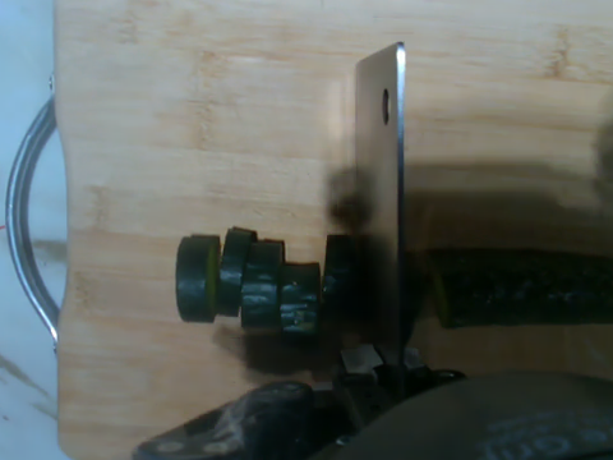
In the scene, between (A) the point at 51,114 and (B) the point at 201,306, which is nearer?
(B) the point at 201,306

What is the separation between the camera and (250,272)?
0.743ft

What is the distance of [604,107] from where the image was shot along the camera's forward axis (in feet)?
0.79

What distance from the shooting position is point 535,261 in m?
0.24

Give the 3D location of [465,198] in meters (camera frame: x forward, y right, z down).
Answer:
(0.249, 0.067, -0.013)

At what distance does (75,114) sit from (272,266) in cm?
10.6

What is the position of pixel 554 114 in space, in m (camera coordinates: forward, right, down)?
(0.241, 0.101, -0.047)

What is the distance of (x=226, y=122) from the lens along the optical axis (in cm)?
24.2

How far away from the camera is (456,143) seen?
0.24m

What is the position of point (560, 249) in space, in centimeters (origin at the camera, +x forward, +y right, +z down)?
(25.3, 10.8, 0.8)

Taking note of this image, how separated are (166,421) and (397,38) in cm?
20.0

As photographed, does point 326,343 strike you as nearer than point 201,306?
No

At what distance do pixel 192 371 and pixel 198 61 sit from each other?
0.454 ft

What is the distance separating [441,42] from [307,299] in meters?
0.12

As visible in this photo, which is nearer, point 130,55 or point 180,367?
point 130,55

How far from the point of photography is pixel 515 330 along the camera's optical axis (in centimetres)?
26.2

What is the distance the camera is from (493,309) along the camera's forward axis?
22.9 centimetres

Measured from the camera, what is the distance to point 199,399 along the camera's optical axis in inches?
10.62

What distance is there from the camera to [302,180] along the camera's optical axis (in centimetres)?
24.7

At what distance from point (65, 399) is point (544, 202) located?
0.23 meters
